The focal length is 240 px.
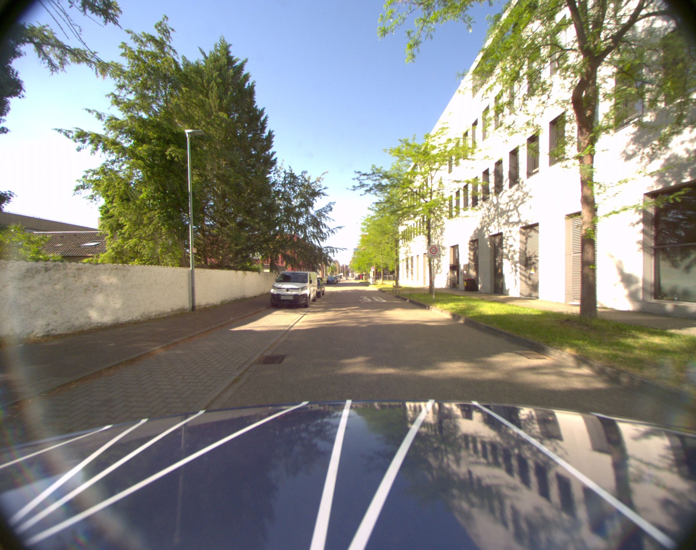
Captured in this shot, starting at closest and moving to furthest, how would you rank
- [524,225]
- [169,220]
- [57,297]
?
[57,297]
[169,220]
[524,225]

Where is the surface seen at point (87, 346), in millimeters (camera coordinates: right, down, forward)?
(-5742, 1497, 5370)

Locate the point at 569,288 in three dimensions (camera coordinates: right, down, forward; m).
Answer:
(10.43, 0.49, 11.60)

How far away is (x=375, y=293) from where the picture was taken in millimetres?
22426

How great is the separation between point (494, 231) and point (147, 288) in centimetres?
1934

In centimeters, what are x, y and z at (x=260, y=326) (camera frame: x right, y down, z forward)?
(-301, 167, 830)

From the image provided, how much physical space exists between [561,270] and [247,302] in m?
16.6

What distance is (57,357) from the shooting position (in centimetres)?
466

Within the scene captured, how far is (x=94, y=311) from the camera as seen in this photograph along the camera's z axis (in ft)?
20.7

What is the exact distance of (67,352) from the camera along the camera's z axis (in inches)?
194

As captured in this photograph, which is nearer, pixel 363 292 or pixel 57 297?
pixel 57 297

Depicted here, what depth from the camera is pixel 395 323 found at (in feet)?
27.8

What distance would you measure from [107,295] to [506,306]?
15031mm

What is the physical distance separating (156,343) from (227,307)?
6.53 meters

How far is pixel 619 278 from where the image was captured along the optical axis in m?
9.31

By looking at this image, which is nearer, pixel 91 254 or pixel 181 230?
pixel 181 230

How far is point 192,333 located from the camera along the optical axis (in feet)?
22.4

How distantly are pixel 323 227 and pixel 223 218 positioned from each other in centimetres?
1170

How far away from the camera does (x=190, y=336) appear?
21.3ft

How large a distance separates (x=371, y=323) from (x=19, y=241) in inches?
419

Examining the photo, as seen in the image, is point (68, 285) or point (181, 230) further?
point (181, 230)

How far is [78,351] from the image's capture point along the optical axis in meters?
5.06

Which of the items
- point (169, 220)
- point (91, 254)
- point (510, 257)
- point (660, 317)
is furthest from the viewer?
point (91, 254)
